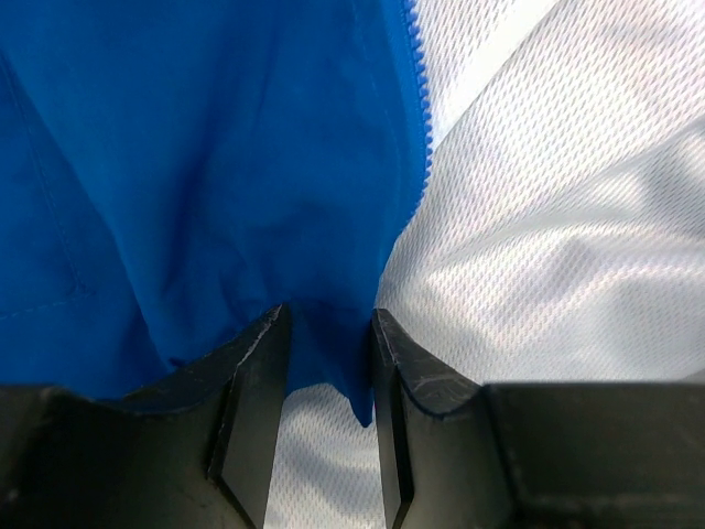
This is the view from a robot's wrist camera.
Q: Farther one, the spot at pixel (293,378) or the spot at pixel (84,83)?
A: the spot at pixel (293,378)
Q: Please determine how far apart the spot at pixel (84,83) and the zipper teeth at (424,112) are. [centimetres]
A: roughly 9.5 centimeters
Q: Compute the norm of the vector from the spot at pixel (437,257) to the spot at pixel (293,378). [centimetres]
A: roughly 6.7 centimeters
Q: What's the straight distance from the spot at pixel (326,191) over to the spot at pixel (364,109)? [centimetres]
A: roughly 2.6 centimeters
